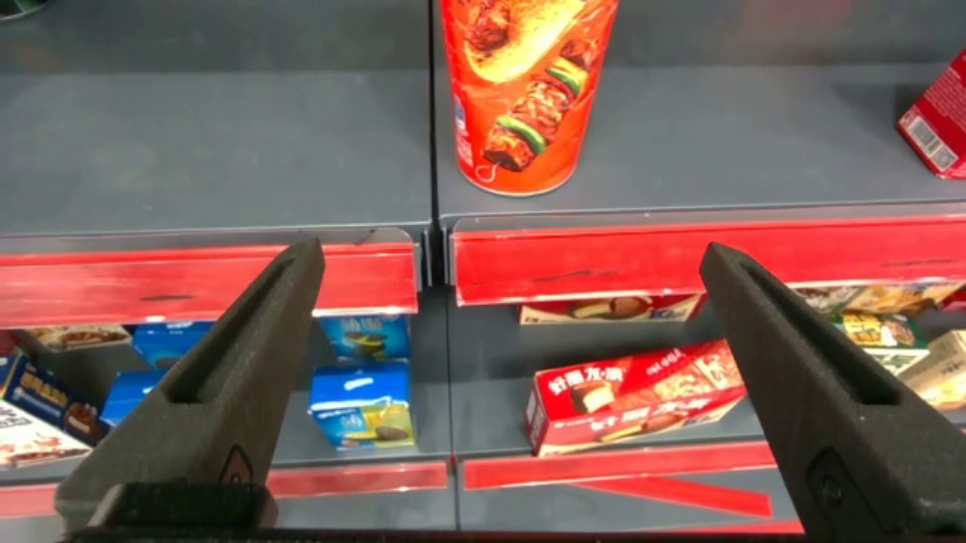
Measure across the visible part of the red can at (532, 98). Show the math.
True span ≈ 6.0 cm
Opposite edges: (453, 98), (592, 98)
Apparent span = 592 - 453 = 139 px
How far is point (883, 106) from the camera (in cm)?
28.5
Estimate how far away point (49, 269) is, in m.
0.236
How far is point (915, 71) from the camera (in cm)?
30.5
